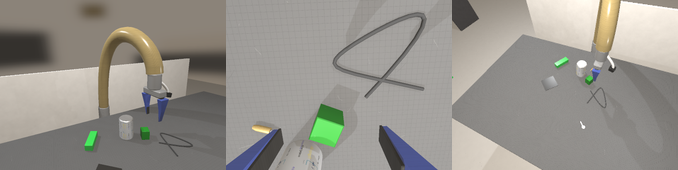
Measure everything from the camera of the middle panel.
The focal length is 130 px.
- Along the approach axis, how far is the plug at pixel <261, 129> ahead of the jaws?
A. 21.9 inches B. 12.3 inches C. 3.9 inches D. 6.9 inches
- C.
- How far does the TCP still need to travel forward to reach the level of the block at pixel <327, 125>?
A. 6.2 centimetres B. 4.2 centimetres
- A.
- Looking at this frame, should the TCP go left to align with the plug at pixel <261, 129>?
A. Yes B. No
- A.
